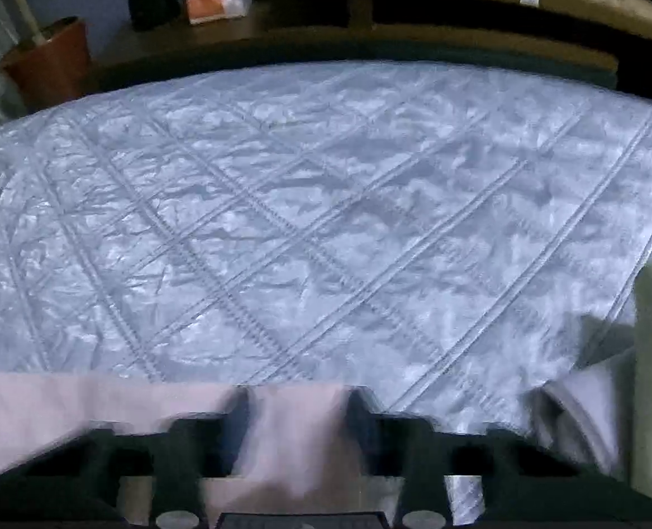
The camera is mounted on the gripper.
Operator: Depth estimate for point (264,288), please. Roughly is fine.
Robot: 20 cm
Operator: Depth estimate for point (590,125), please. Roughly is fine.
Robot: 28 cm
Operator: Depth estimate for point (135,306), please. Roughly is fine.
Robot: 20 cm
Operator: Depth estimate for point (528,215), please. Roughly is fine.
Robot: 22 cm
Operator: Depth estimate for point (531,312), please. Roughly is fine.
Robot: 18 cm
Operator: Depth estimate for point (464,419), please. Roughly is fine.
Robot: 16 cm
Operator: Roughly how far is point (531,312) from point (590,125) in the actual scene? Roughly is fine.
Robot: 20 cm
